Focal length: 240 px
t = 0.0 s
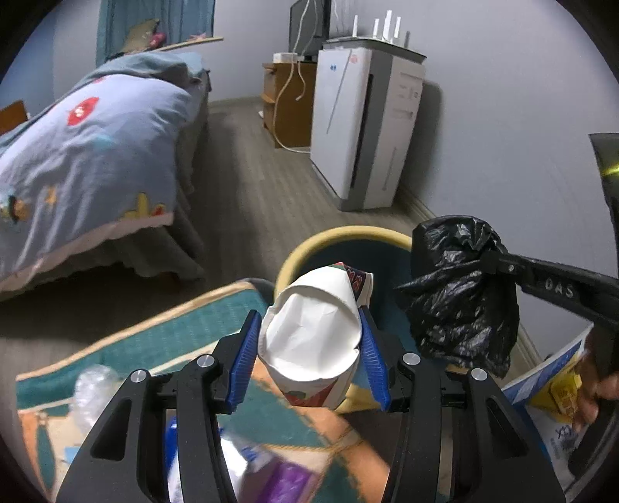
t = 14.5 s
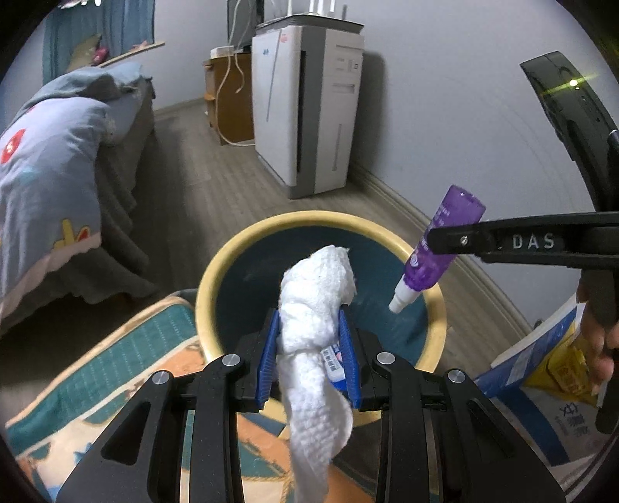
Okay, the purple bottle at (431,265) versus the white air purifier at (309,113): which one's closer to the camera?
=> The purple bottle
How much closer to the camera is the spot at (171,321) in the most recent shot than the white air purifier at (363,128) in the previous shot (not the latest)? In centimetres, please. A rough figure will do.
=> 40 centimeters
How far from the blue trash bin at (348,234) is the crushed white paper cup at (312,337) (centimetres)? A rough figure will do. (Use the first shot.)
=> Approximately 26 centimeters
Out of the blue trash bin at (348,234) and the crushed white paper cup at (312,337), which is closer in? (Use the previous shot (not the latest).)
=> The crushed white paper cup
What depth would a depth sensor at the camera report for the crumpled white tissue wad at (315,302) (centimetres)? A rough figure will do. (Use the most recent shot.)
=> Approximately 11 centimeters
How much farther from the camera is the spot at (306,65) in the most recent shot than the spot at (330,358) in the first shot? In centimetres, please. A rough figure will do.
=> 38 centimeters
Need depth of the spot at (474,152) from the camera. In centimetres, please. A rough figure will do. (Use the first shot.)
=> Approximately 51 centimeters
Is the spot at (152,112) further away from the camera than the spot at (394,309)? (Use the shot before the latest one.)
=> No
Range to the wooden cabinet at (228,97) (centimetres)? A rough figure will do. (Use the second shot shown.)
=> Approximately 93 centimeters
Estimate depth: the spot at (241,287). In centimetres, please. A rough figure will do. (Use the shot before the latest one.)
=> Approximately 30 centimeters
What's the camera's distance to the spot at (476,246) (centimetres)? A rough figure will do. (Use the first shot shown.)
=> Approximately 17 centimeters
